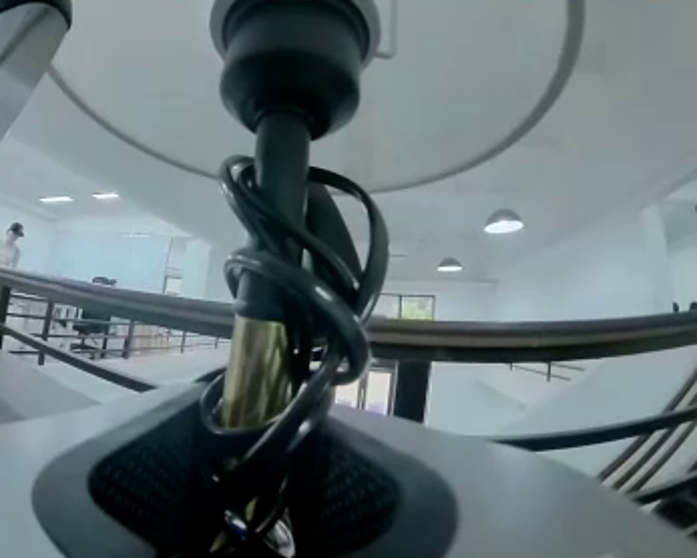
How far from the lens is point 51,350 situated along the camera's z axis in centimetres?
64.6

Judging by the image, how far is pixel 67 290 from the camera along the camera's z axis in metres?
0.646

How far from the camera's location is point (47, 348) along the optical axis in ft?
2.118

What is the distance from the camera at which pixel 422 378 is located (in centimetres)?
59.5

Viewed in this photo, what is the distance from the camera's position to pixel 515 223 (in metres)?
3.688

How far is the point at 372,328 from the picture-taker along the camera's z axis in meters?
0.594

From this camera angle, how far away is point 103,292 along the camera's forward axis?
63.8 cm

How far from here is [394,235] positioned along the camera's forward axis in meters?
5.872

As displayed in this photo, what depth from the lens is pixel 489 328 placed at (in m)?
0.583
